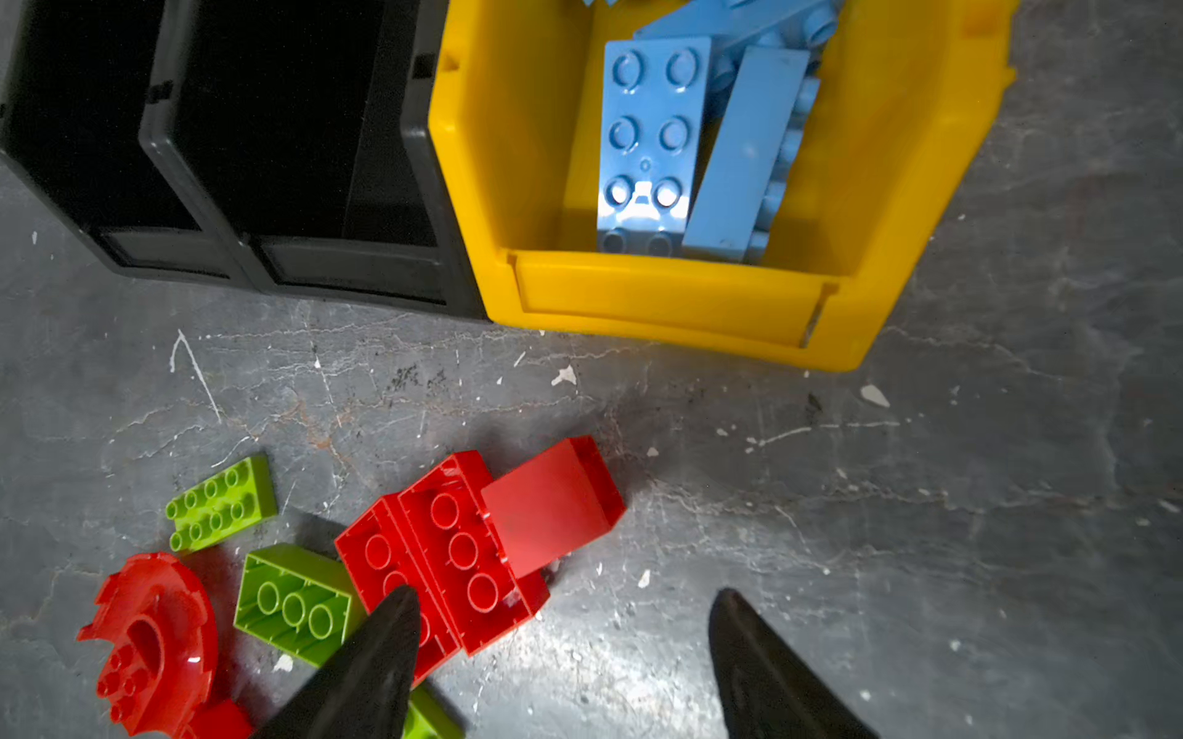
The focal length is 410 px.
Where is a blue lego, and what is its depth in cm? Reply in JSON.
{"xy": [655, 72], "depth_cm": 12.5}
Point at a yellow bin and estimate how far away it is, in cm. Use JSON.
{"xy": [918, 75], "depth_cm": 8.6}
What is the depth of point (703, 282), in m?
0.119
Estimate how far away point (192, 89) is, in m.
0.150
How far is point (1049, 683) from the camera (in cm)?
12.1
